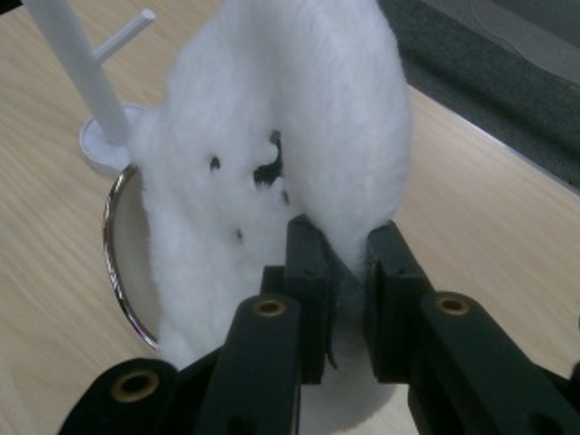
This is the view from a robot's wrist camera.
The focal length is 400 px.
Which of the two, the white stand at (104, 136) or the white plush toy at (281, 153), is further from the camera?
The white stand is more distant.

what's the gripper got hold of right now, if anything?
a fluffy white plush item

please estimate depth for the point at (285, 91)
It's roughly 8.7 cm from the lens.

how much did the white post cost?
Can't tell the price from a photo.

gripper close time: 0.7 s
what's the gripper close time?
0.7 s

What's the distance from my viewpoint to the point at (229, 135)?
Maybe 11.0 cm.

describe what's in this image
A black two-jaw gripper is pinching a fluffy white item with dark marks over a light wood-grain table, with a white post on a round base and a shiny-rimmed round object behind it.

